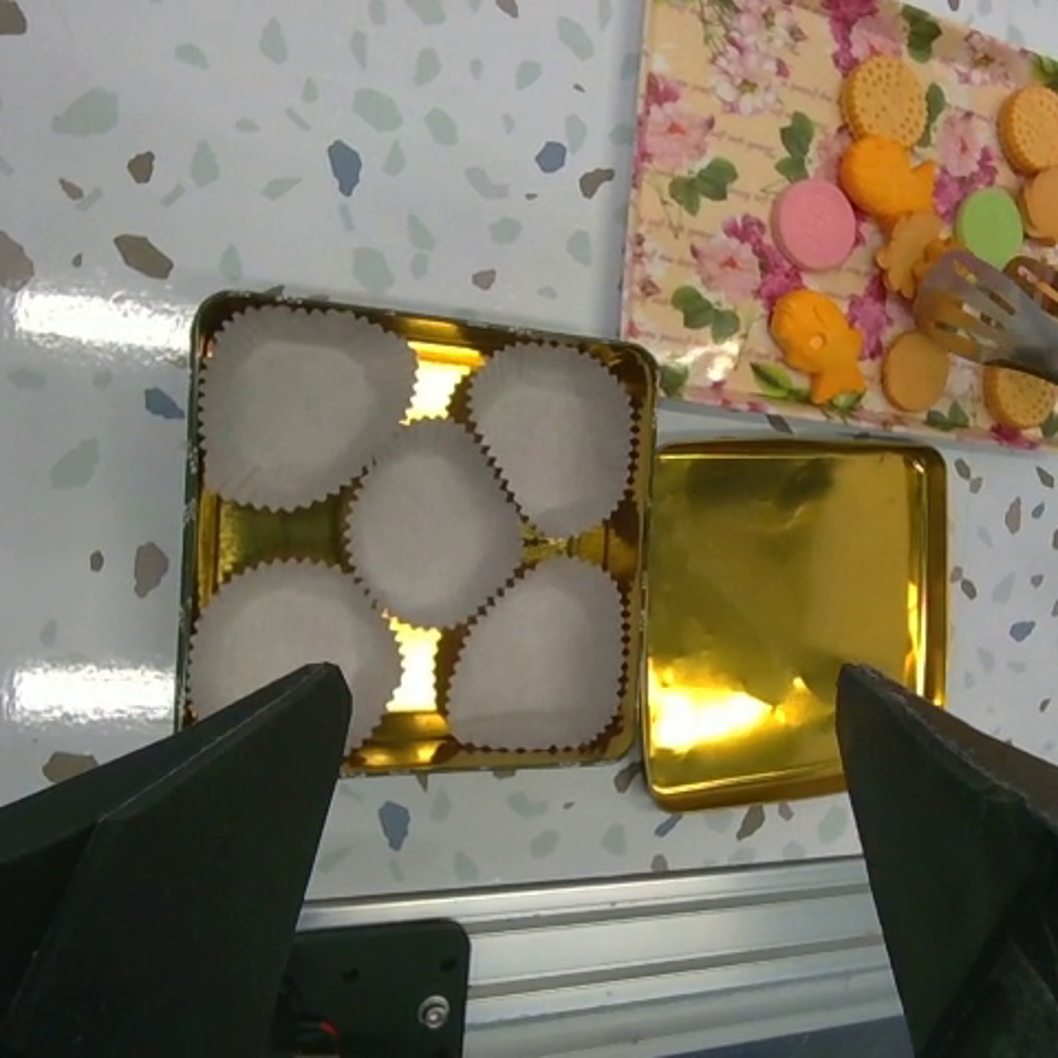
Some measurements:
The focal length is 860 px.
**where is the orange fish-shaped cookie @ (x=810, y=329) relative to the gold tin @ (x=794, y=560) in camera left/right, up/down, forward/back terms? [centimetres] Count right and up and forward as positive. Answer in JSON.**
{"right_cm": 0, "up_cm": 11, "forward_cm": -2}

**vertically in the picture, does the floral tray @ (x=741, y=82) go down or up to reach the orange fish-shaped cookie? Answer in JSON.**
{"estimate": "down"}

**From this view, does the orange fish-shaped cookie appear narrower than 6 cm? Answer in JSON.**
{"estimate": true}

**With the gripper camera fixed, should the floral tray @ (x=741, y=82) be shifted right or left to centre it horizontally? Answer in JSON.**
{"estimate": "left"}

